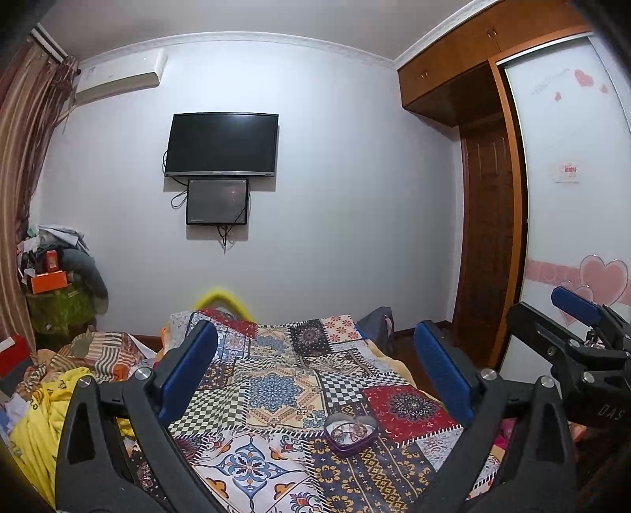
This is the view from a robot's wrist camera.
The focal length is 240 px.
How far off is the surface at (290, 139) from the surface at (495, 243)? about 1.80 metres
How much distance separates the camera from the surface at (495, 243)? about 1.60 metres
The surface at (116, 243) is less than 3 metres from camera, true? yes
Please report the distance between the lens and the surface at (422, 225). about 1.92 metres
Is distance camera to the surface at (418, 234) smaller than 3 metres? yes
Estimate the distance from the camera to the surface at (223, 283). about 1.52 metres
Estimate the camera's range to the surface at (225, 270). about 1.51 metres
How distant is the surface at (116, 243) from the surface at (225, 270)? about 0.84 metres
